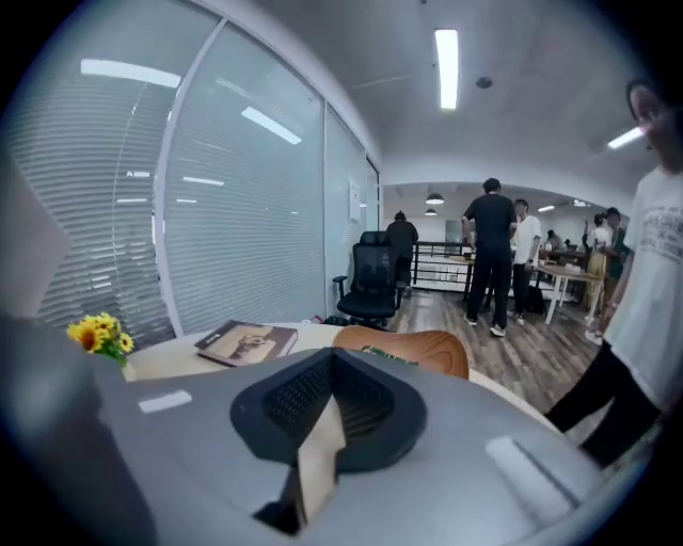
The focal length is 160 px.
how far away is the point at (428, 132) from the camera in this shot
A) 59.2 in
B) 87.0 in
B) 87.0 in

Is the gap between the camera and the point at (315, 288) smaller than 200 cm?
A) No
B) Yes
B) Yes

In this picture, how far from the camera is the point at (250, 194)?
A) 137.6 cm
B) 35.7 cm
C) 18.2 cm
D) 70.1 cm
D) 70.1 cm

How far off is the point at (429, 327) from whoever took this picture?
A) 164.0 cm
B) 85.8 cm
A) 164.0 cm

